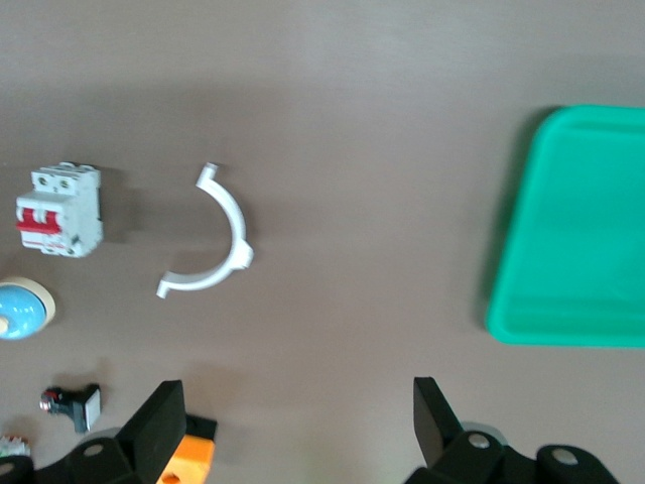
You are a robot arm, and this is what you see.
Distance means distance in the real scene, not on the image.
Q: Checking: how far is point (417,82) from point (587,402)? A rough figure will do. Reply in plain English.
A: I get 49 cm.
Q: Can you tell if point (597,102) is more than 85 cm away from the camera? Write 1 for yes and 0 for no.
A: 0
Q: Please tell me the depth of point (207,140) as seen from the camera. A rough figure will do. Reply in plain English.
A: Around 37 cm.
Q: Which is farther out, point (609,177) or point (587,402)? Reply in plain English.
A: The more distant is point (587,402).
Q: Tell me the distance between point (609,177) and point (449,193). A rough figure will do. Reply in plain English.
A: Somewhere around 17 cm.
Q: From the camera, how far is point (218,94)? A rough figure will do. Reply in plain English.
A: Its depth is about 35 cm.
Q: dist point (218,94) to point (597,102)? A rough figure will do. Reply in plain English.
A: 36 cm or so.
